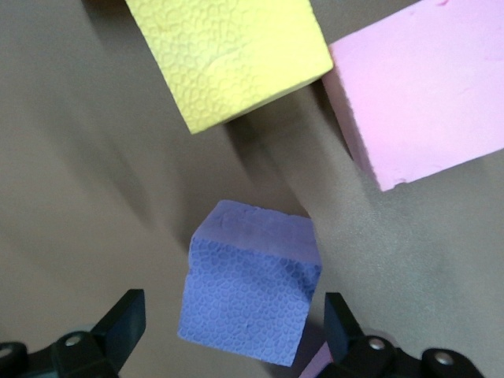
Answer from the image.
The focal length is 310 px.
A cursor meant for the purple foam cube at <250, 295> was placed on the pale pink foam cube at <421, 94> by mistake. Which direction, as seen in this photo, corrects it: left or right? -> left
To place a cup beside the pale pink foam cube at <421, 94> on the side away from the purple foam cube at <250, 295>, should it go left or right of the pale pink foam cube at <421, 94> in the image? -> right
